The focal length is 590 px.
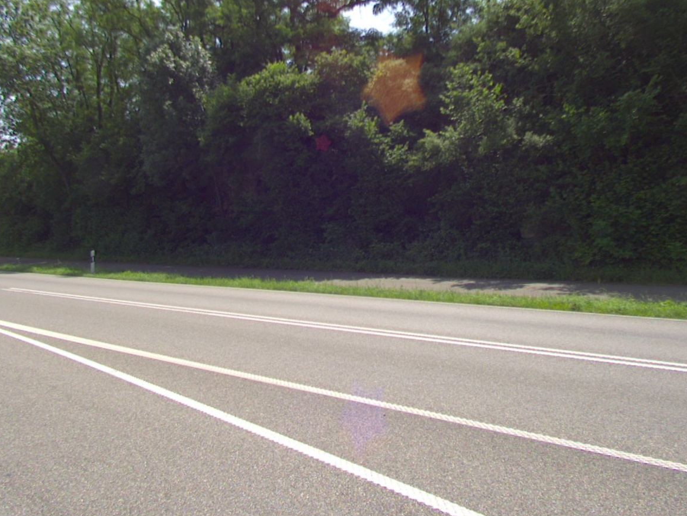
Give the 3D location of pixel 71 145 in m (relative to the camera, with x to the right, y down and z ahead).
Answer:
(-20.38, -8.16, 42.78)

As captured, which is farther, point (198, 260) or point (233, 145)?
point (198, 260)

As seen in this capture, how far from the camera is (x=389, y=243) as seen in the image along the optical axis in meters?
24.1

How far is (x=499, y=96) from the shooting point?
811 inches

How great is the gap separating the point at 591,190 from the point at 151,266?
2295 centimetres

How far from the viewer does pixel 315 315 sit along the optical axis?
10981 millimetres

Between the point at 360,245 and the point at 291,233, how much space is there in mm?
3801

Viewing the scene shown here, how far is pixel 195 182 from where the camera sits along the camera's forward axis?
30.1m

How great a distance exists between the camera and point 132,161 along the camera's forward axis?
110 feet

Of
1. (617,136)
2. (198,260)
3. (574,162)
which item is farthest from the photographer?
(198,260)

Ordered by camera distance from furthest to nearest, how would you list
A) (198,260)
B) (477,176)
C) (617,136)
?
1. (198,260)
2. (477,176)
3. (617,136)

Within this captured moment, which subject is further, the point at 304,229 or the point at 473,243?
the point at 304,229

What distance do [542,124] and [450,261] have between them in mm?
5750

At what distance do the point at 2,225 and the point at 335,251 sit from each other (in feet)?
127

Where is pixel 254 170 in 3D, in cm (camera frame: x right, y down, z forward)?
(-493, -468, 3222)

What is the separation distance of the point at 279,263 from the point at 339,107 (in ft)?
23.5

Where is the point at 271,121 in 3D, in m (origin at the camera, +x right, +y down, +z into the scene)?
(-3.10, -5.64, 24.84)

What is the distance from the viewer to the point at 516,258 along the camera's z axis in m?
20.1

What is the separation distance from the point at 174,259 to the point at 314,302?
819 inches

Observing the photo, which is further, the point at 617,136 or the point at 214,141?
the point at 214,141

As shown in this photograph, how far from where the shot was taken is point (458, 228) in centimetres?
2227

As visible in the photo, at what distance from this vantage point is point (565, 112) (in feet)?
62.3

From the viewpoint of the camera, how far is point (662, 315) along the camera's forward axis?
411 inches
